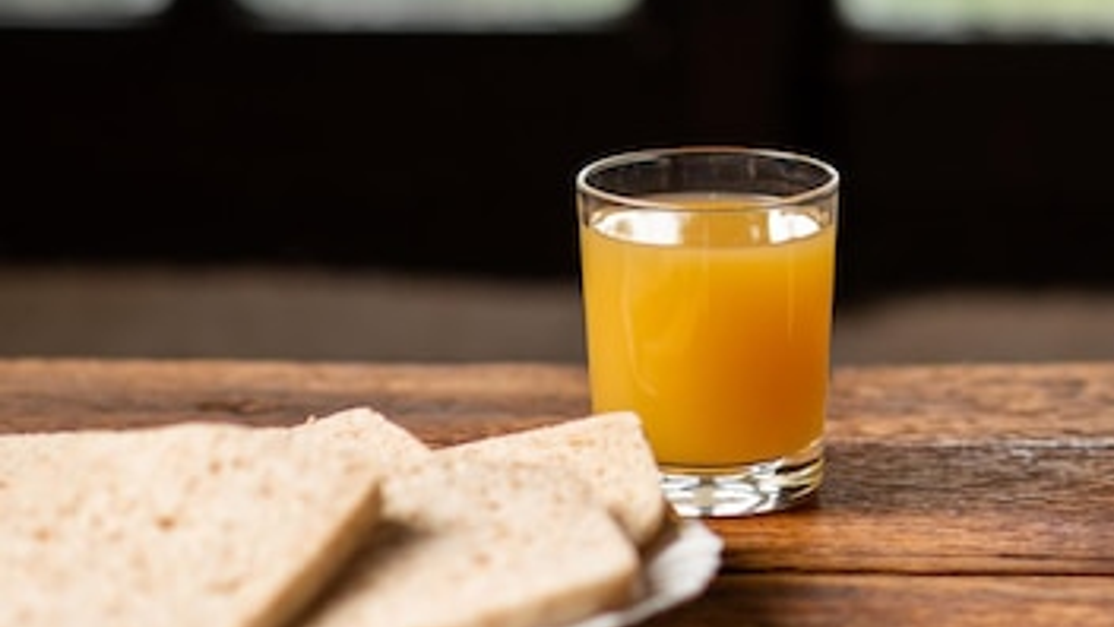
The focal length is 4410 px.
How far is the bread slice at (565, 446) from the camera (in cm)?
108.7
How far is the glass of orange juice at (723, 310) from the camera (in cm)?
114.0
